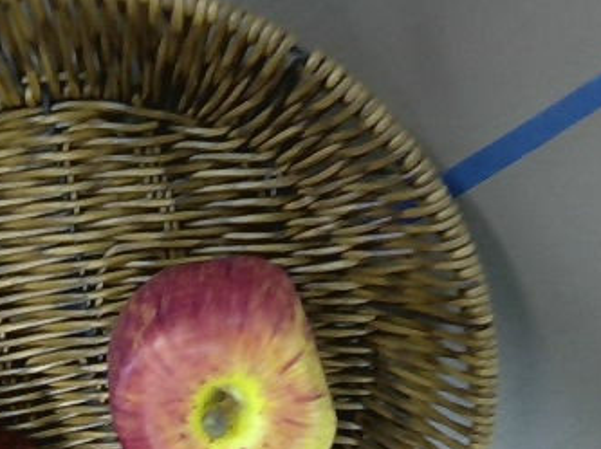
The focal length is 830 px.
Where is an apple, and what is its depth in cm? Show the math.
Location: (222, 401)
Opposite edges: (113, 411), (317, 359)
Size in the image = sqrt((317 - 113)^2 + (411 - 359)^2) = 211 px
Actual size ≈ 5.6 cm
Depth = focal length * actual size / size in the image = 830 * 5.6 / 211 = 22.0 cm
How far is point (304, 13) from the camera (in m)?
0.26
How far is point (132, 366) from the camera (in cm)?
21.6
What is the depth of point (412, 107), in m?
0.27
